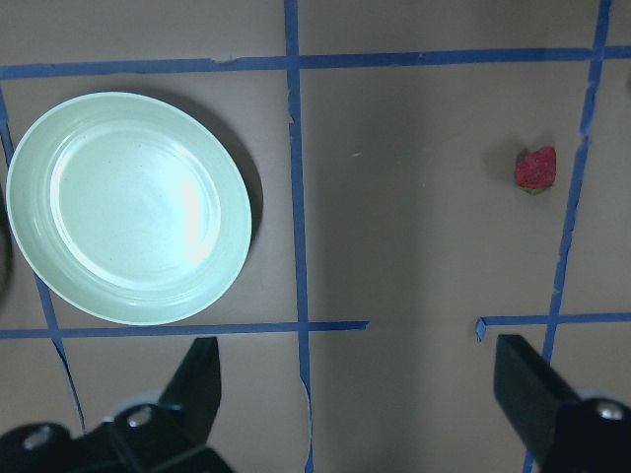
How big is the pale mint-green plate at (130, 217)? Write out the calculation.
True size ≈ 19.6 cm
Opposite edges: (39, 119), (217, 296)
Apparent size = √((217 - 39)² + (296 - 119)²) = 251 px
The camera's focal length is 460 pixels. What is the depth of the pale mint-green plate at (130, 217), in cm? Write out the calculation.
Depth = focal length × true size / apparent size = 460 × 19.6 / 251 = 35.9 cm
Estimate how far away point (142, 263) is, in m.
0.410
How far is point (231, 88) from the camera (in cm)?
36.6
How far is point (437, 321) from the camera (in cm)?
44.0
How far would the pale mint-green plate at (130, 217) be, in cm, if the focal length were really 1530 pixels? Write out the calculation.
Depth = focal length × true size / apparent size = 1530 × 19.6 / 251 = 119.5 cm
